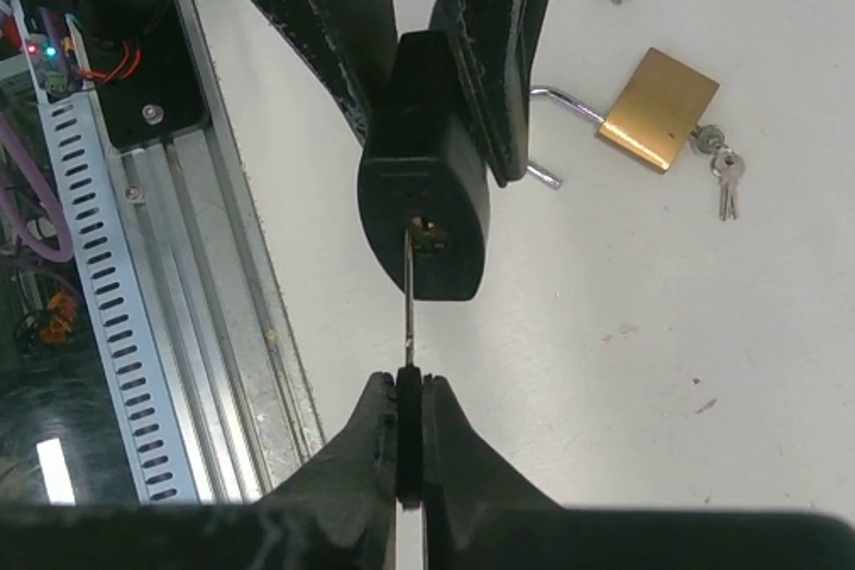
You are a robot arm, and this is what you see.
If you stood opposite the camera facing the lens, which side is the brass padlock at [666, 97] on, right or left?
left

For a grab at the centre of this view, which way would the grab be too far relative to the brass padlock, left or right?
left

